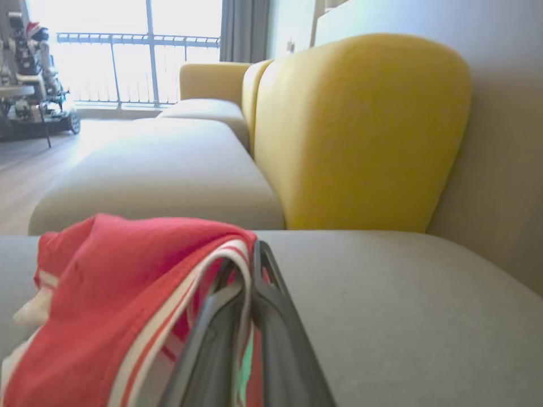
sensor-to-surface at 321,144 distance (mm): 577
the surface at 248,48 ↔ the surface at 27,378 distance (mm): 3698
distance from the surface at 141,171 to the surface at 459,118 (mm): 690
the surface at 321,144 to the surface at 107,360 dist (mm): 533
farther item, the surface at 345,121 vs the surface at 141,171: surface at 141,171
